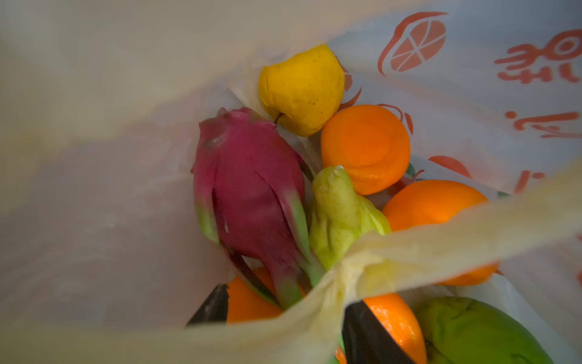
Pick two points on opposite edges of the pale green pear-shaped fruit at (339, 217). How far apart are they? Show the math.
Real size ≈ 4.7 cm
Opposite edges: (315, 178), (354, 241)
Apparent size = sqrt((354 - 315)^2 + (241 - 178)^2) = 74 px
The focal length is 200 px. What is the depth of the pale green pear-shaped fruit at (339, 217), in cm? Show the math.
Distance from the camera = focal length * real size / apparent size = 200 * 4.7 / 74 = 12.7 cm
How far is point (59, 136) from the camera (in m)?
0.23
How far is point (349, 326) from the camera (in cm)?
8.4
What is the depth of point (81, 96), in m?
0.25
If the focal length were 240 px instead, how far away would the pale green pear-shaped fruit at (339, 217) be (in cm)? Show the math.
Distance from the camera = focal length * real size / apparent size = 240 * 4.7 / 74 = 15.2 cm
